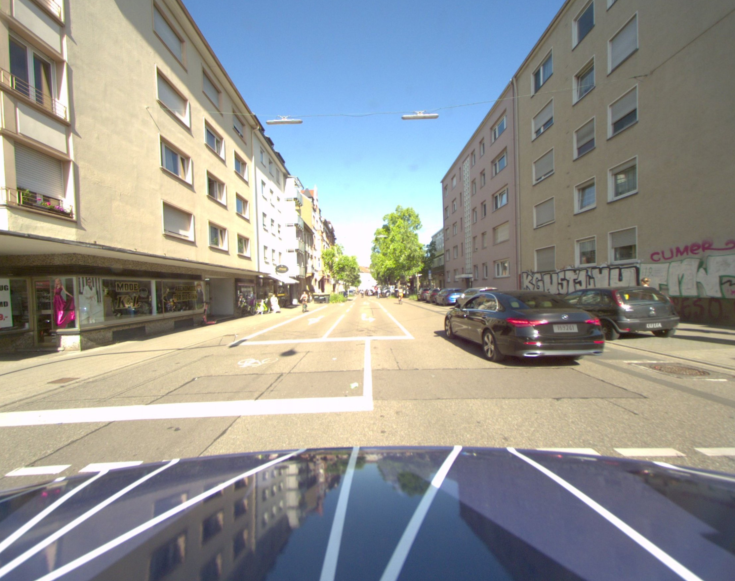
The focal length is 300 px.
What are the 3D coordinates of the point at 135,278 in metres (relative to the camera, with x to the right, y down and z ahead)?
(-8.49, -0.45, 10.65)

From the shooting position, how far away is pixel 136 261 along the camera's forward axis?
1000cm

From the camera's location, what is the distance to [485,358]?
7055mm

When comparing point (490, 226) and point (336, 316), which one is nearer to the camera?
point (336, 316)

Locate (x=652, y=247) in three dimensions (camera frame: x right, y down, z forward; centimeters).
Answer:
(1065, -161, 1177)

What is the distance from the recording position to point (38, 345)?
8.72 metres

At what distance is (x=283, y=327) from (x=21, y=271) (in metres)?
8.77

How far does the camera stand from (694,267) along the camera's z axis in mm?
10339

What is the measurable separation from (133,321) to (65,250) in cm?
490

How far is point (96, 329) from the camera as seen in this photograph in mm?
8809

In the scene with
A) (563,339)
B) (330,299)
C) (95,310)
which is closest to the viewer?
(563,339)

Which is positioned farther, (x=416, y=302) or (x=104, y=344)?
(x=416, y=302)

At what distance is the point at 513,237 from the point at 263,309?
18.9 m

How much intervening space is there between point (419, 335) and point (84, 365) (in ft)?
31.4

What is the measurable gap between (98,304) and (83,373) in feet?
10.2

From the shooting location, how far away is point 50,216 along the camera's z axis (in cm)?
779

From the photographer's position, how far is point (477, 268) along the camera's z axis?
3040cm

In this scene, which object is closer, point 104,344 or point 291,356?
point 291,356

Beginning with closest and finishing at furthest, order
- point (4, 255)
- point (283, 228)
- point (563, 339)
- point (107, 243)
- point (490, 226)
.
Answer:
1. point (563, 339)
2. point (4, 255)
3. point (107, 243)
4. point (490, 226)
5. point (283, 228)

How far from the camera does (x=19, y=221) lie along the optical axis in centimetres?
701

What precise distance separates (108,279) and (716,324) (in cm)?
1933

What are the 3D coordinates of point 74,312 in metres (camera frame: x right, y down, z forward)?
(-8.64, 0.65, 8.50)

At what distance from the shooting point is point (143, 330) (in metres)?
10.9
